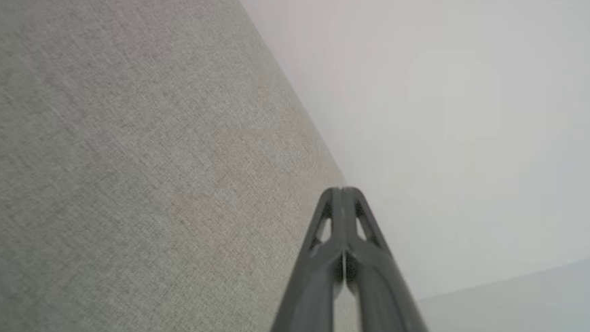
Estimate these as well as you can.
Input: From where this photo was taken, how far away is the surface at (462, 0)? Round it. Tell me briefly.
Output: 0.44 meters.
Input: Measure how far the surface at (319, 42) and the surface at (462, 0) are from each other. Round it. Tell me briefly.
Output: I'd say 0.23 meters.
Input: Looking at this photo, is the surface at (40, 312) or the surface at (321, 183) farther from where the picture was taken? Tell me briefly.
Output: The surface at (321, 183) is deeper.
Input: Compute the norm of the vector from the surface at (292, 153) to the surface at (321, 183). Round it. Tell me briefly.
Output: About 0.05 meters.
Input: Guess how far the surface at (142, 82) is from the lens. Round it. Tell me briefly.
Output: 0.22 meters or so.
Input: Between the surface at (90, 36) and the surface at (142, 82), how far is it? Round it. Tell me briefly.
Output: Around 0.04 meters.
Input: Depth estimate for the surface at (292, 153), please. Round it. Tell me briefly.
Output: Roughly 0.33 meters from the viewpoint.
